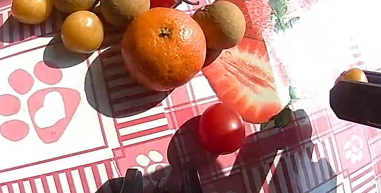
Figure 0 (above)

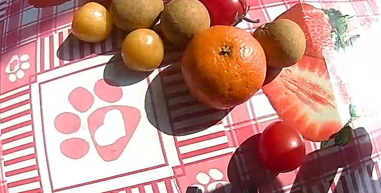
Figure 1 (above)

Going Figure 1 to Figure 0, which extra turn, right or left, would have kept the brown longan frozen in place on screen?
Left

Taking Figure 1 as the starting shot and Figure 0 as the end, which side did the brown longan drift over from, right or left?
Right

